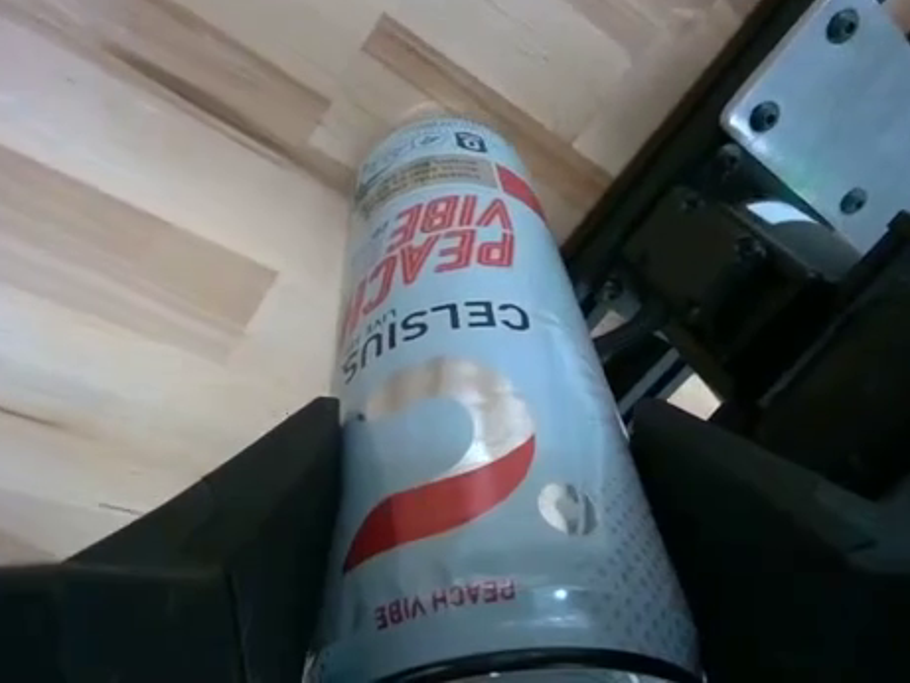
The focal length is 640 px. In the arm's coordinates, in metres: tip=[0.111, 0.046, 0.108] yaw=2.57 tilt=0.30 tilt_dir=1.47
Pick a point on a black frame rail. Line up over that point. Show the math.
Black frame rail: pixel (682, 190)
Spot straight below the gripper: (504, 430)
Error right in the image ≈ 0.077 m
Error up in the image ≈ -0.003 m
Image right, in the arm's axes = (cos(yaw), sin(yaw)) = (cos(2.57), sin(2.57)) = (-0.841, 0.541)
Image up, in the arm's axes = (-sin(yaw), cos(yaw)) = (-0.541, -0.841)
Move = error right · image right + error up · image up = 0.077 · (-0.841, 0.541) + (-0.003) · (-0.541, -0.841) = (-0.063, 0.044) m
Target = tip + move = (0.111, 0.046) + (-0.063, 0.044) = (0.048, 0.090) m
Distance to move = √((-0.063)² + 0.044²) = 0.077 m
Lined up already (within 0.02 m)? 0.077 ≥ 0.02, so no
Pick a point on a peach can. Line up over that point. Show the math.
Peach can: pixel (437, 269)
Spot straight below the gripper: (504, 430)
Error right in the image ≈ -0.007 m
Error up in the image ≈ 0.015 m
Image right, in the arm's axes = (cos(yaw), sin(yaw)) = (cos(2.57), sin(2.57)) = (-0.841, 0.541)
Image up, in the arm's axes = (-sin(yaw), cos(yaw)) = (-0.541, -0.841)
Move = error right · image right + error up · image up = -0.007 · (-0.841, 0.541) + 0.015 · (-0.541, -0.841) = (-0.002, -0.016) m
Target = tip + move = (0.111, 0.046) + (-0.002, -0.016) = (0.109, 0.030) m
Distance to move = √((-0.002)² + (-0.016)²) = 0.016 m
Lined up already (within 0.02 m)? 0.016 < 0.02, so yes
